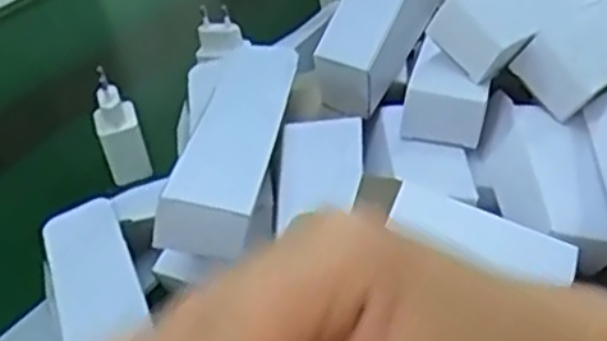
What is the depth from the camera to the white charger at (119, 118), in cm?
59.8
